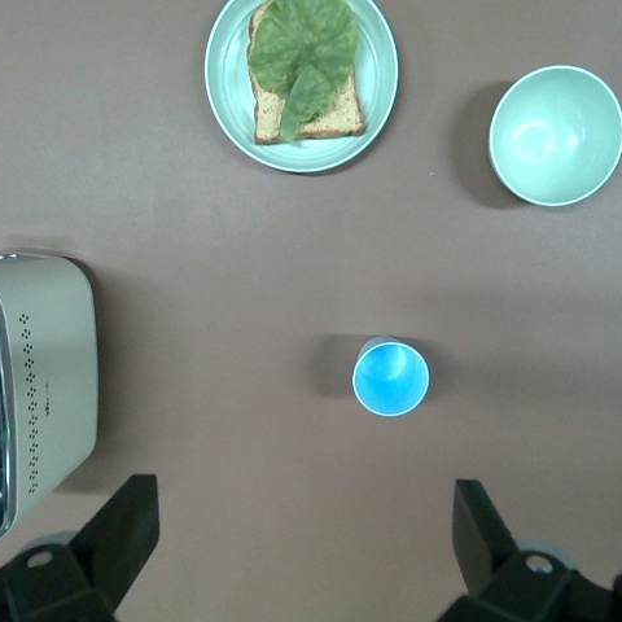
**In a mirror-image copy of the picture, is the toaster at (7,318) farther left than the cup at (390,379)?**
No

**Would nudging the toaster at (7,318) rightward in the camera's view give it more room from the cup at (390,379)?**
No

